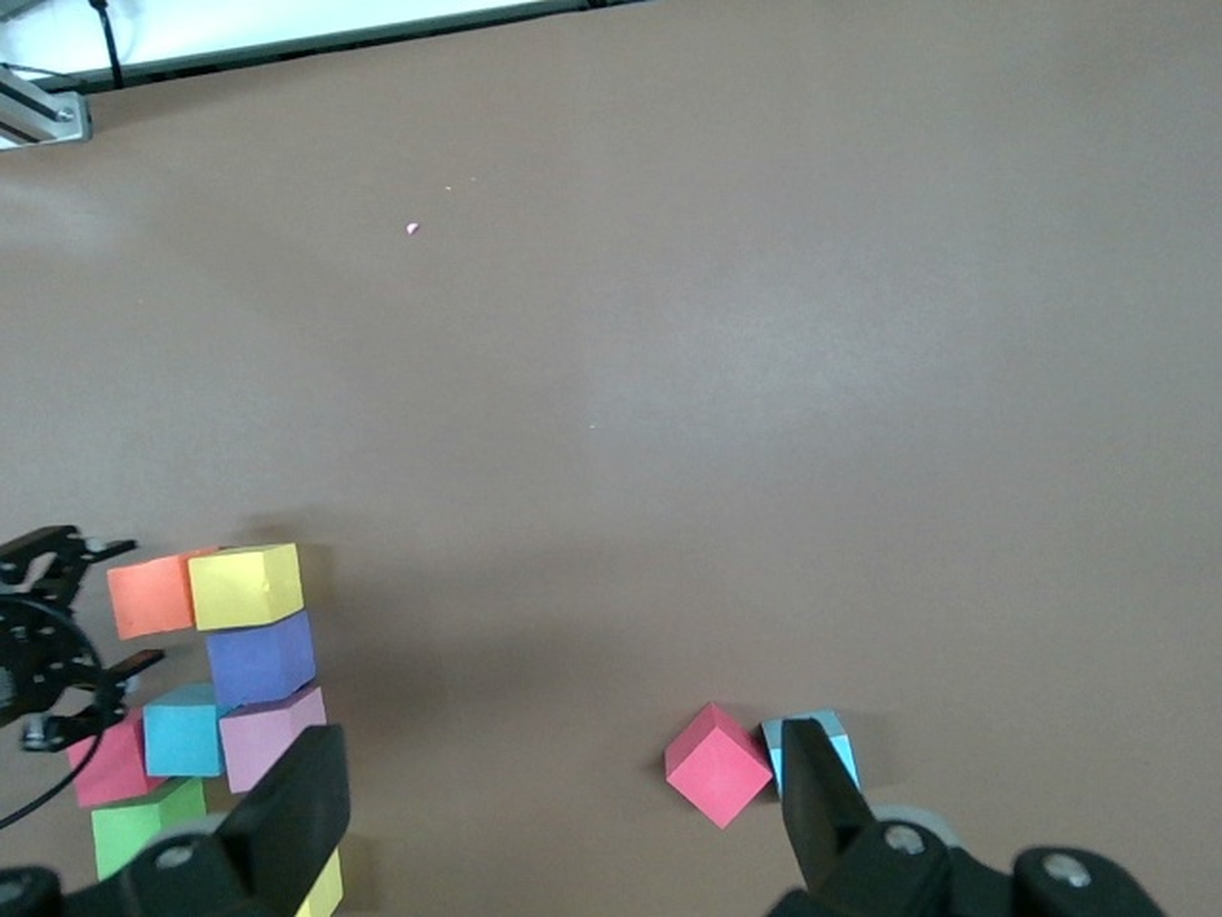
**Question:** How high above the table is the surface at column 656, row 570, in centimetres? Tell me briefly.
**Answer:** Measured up from the table, the surface at column 656, row 570 is at 0.0cm.

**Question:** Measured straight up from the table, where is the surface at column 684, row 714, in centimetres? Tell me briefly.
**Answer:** The surface at column 684, row 714 is 0.0cm above the table.

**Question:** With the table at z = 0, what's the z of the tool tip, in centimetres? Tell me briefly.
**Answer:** To bring its tips level with the table, the hand must descend 46.5cm.

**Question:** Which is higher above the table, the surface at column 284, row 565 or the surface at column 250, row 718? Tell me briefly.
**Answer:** The one that's higher is the surface at column 250, row 718.

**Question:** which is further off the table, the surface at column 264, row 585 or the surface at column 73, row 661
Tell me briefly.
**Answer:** The one that's higher is the surface at column 73, row 661.

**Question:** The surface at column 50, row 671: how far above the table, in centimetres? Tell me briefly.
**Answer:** Relative to the table, the height of the surface at column 50, row 671 is 12.9cm.

